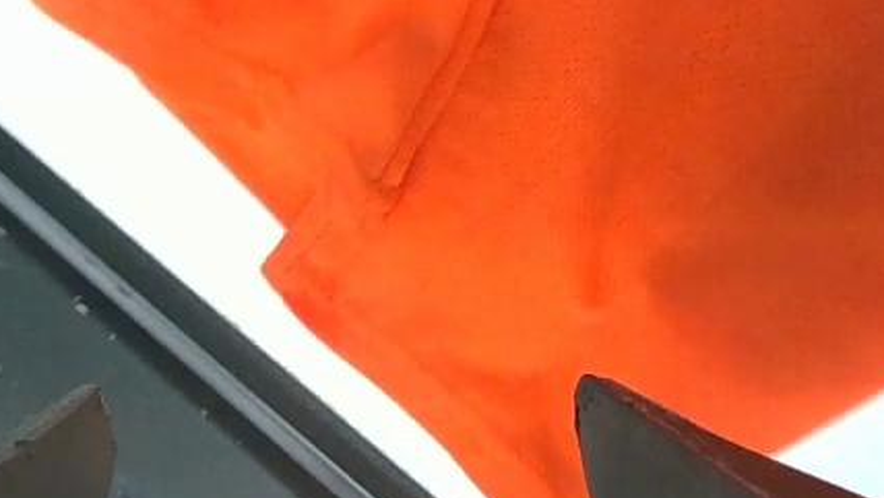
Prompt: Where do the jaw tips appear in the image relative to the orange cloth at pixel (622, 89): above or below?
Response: In the image, the jaw tips are below the orange cloth at pixel (622, 89).

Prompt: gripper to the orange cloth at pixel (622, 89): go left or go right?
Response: Right for the orange cloth at pixel (622, 89).

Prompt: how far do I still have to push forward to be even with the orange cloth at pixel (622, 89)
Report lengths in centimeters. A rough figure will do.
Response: Something like 5 cm.

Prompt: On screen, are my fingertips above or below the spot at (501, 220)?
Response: The fingertips appear below the spot at (501, 220) in the 2D image.

